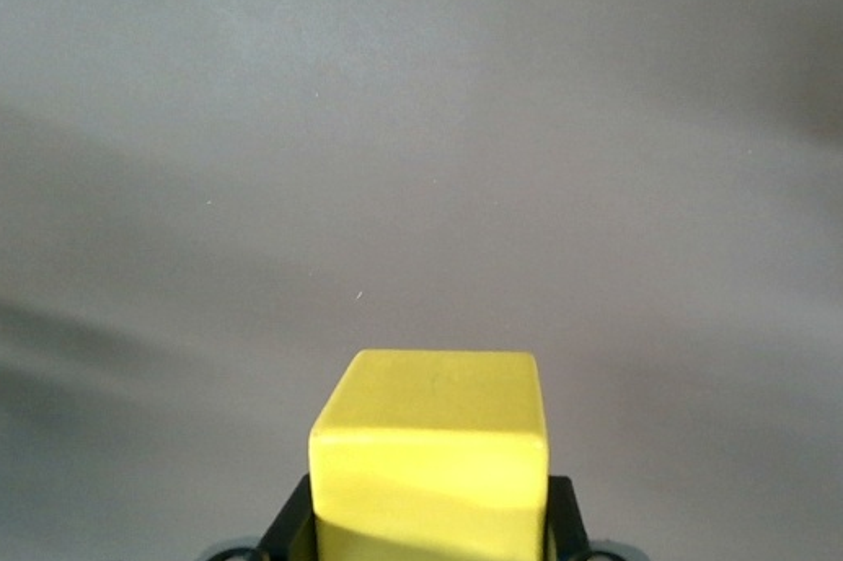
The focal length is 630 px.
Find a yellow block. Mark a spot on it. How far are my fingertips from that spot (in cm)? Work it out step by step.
Where the fingertips would meet: pixel (440, 511), depth ~ 16.4 cm
Yellow block: pixel (429, 441), depth ~ 13.2 cm
Forward = object depth - fingertip depth = 13.2 - 16.4 = -3.2 cm
Right of the fingertips ~ 0.0 cm
Down from the fingertips ~ -2.6 cm
Straight-line distance = sqrt(forward**2 + right**2 + down**2) = sqrt((-3.2)**2 + 0.0**2 + (-2.6)**2) = 4.1 cm
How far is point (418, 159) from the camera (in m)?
0.441
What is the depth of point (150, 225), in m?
0.474
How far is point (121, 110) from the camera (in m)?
0.460
